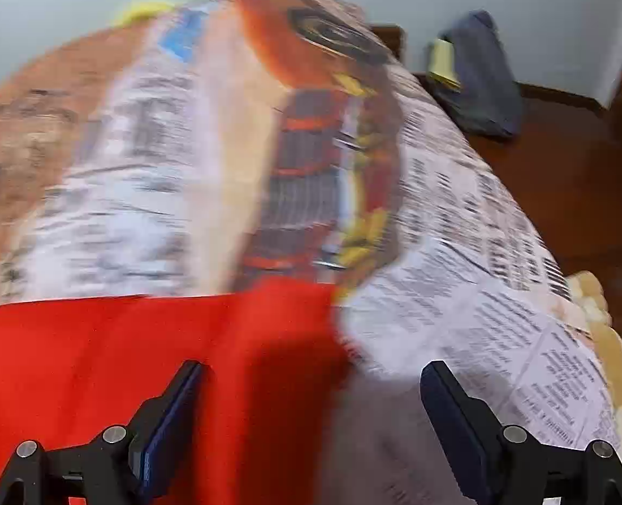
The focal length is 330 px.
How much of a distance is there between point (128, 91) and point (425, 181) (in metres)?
0.287

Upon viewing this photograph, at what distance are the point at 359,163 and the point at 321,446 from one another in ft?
0.679

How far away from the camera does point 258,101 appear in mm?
292

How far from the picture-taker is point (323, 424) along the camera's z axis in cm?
11.9

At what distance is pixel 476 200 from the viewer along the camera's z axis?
220 mm

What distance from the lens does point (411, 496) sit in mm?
98

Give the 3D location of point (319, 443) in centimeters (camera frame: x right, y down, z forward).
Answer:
(0.3, 7.4, 11.5)

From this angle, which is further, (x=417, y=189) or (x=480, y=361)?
(x=417, y=189)

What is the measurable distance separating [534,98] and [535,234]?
163.1cm

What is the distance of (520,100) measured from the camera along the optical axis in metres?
0.996

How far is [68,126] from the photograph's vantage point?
0.325 meters

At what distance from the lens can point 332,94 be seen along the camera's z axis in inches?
12.05

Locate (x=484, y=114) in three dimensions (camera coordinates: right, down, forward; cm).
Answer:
(60.7, -50.1, 99.2)

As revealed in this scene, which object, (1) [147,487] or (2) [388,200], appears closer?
(1) [147,487]

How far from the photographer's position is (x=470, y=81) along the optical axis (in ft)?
3.145

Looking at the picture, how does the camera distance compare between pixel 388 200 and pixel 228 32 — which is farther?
pixel 228 32

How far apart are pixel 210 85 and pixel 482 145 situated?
1064 millimetres

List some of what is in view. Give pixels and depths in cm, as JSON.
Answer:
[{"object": "dark blue cloth", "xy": [480, 77], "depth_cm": 93.9}, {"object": "red garment", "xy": [78, 357], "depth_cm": 10.6}, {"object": "printed sheet", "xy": [484, 314], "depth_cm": 15.4}]
